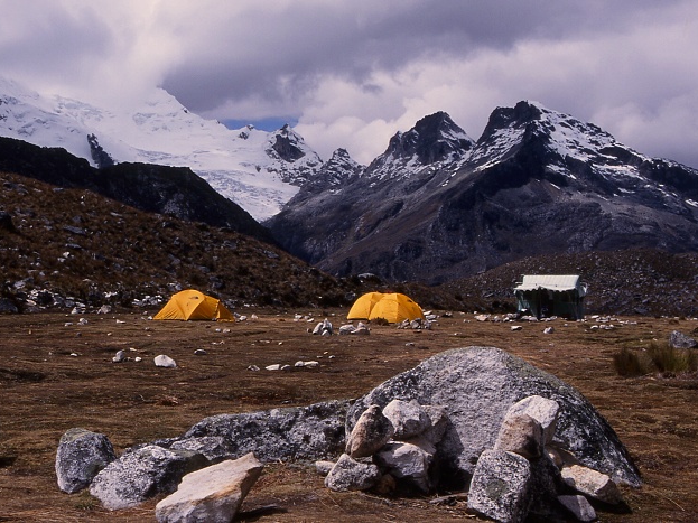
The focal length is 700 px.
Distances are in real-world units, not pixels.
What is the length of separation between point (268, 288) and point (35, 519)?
132ft

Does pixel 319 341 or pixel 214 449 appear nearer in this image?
pixel 214 449

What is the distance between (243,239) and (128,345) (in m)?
34.3

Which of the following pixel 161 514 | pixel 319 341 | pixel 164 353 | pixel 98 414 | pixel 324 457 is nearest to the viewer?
pixel 161 514

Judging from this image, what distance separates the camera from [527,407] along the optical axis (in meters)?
6.87

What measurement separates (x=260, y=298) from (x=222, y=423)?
36710mm

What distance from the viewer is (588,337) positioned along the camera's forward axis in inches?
1082

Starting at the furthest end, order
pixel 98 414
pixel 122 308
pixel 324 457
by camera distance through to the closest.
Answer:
1. pixel 122 308
2. pixel 98 414
3. pixel 324 457

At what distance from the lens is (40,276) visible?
112 feet

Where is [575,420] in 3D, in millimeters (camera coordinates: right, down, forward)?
(2365, 1664, 7358)

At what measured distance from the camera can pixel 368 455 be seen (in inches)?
262

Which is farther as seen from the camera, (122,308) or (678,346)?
(122,308)

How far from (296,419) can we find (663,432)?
5573 millimetres

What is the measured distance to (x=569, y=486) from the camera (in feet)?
21.6

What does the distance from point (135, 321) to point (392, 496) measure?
80.0 ft

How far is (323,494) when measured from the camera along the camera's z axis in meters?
6.41

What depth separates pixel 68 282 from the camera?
3450 centimetres

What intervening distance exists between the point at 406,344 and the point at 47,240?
81.5 feet

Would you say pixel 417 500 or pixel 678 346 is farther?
pixel 678 346

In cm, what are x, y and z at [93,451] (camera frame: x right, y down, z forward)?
(-254, 189, 689)

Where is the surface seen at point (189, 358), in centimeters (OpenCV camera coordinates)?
(-421, 258, 1839)

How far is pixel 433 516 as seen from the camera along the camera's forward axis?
5.95 metres

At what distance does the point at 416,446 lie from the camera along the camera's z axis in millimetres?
6790
